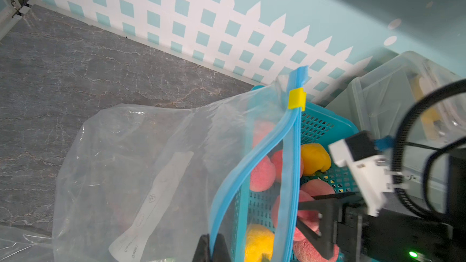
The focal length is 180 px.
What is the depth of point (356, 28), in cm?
39.0
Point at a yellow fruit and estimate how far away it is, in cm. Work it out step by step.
Location: (314, 155)
Edge pixels: (314, 143), (317, 170)
Apparent size = √((317 − 314)² + (170 − 143)²) = 27 px
Physical size ≈ 5.8 cm
Depth = focal length × physical size ÷ apparent size = 180 × 5.8 ÷ 27 = 38.7 cm
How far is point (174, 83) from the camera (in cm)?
42.2
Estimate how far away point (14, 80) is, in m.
0.322
